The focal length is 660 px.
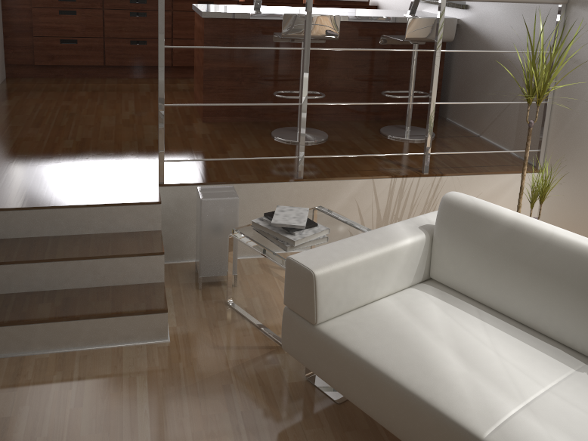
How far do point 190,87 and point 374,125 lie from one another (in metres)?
1.86

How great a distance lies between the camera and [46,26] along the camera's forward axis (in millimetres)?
5726

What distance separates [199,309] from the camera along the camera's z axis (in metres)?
3.22

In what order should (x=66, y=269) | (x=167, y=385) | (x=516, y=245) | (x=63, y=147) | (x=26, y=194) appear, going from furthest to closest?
(x=63, y=147) → (x=26, y=194) → (x=66, y=269) → (x=167, y=385) → (x=516, y=245)

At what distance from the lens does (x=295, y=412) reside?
2.58 m

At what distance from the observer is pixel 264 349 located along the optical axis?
2.95 metres

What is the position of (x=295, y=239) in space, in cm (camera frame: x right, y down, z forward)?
(0, 8, 290)

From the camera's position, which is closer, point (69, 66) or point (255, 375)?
point (255, 375)

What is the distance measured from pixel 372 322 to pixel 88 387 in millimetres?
1125

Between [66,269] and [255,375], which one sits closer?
[255,375]

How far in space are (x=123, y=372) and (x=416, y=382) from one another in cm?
123

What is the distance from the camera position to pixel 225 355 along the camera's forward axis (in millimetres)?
2894

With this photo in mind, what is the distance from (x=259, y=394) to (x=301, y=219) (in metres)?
0.76

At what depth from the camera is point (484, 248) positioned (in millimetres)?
2544

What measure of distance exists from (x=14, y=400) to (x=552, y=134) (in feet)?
10.2

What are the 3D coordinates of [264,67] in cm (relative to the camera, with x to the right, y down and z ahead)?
(-21, -109, 465)

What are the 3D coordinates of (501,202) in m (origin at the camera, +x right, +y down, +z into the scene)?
(1.26, -0.11, 4.03)

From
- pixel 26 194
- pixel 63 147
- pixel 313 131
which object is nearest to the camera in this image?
pixel 26 194

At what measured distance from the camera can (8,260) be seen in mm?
2928

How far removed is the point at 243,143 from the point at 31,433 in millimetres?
2287

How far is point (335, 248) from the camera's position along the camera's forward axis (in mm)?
2538

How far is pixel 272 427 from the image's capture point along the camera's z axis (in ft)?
8.22

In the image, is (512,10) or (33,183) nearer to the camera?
(33,183)
